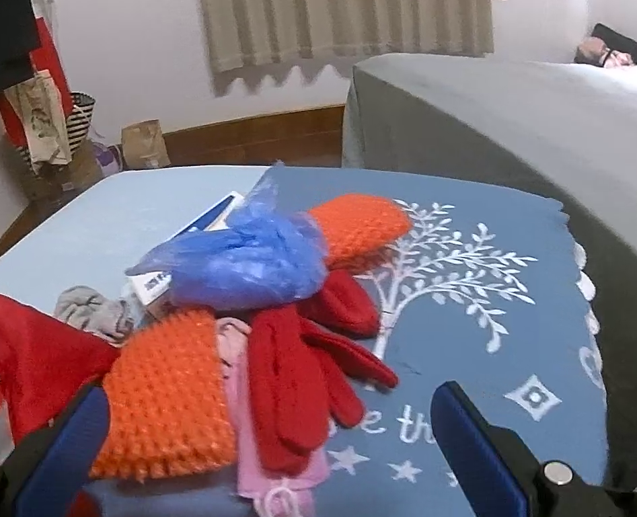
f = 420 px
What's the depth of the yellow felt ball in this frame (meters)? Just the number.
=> yellow felt ball not visible
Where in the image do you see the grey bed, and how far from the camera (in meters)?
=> (x=573, y=159), 0.60 m
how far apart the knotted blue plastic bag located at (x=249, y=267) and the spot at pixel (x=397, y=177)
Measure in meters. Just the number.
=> 0.27
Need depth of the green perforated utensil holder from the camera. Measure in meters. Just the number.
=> not visible
